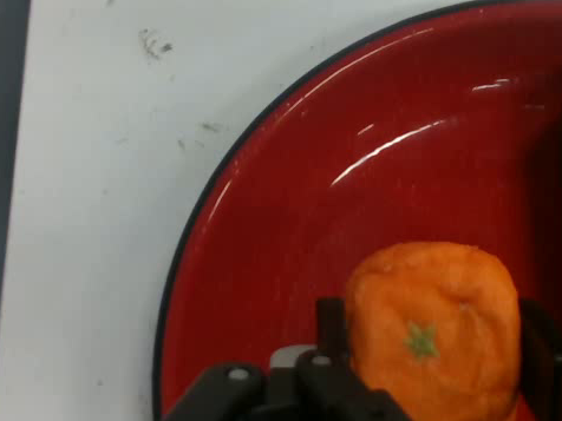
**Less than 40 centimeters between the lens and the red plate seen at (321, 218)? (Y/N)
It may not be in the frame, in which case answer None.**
Y

